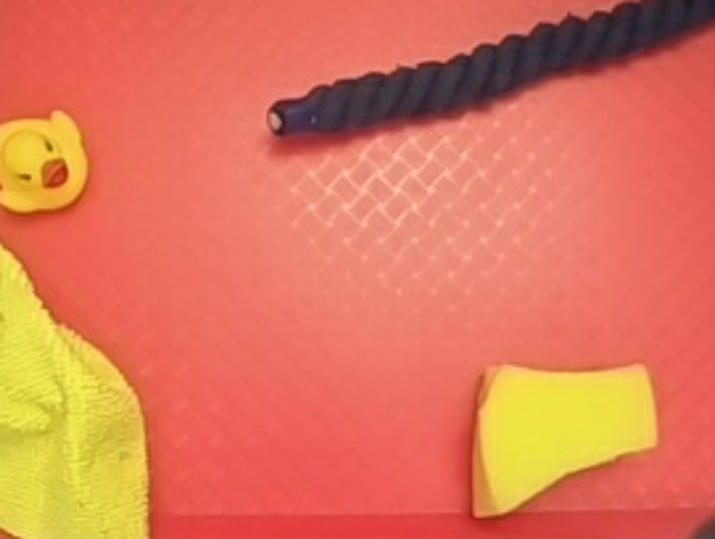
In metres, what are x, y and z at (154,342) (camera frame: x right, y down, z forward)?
(-0.070, 0.025, 0.300)

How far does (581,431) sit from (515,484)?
0.091ft

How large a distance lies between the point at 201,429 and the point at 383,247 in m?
0.089

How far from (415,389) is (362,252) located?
0.168ft

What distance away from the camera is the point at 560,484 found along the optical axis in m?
0.296

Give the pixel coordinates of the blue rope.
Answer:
(579, 48)

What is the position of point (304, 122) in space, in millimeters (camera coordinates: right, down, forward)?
(-19, -51, 307)

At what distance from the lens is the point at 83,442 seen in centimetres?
27.0

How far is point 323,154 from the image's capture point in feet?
1.018

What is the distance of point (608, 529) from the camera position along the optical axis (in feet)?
0.947

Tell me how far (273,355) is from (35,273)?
3.46 inches

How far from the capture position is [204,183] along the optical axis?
1.009 ft

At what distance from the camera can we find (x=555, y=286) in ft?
1.006

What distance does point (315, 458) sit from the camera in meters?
0.297

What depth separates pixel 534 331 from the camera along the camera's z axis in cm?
30.4
